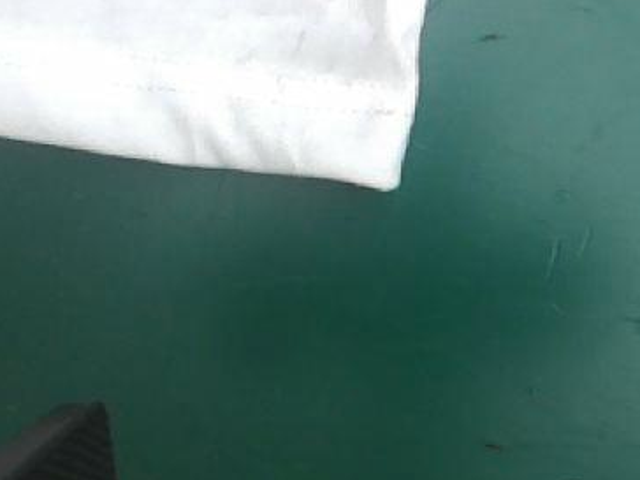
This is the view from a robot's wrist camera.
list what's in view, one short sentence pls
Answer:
A piece of white fabric with a stitched hem, a green surface, and a dark ridged part at the bottom-left edge.
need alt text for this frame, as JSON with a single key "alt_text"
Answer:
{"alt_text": "Corner of a white hemmed cloth on a scuffed green surface, with a dark ridged tip at the lower left."}
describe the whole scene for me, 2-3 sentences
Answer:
White fabric with a stitched hem comes in from the top left and ends in a corner near the top middle. It lies on a green surface with a few scratches and dark marks, mostly on the right. A dark ridged tip, probably part of the gripper, pokes in at the bottom left.
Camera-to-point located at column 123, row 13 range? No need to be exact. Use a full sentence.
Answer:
The point located at column 123, row 13 sits 182 mm from the camera.
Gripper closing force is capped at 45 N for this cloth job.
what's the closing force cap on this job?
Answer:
45 N
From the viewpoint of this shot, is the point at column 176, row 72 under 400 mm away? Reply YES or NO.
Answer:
YES
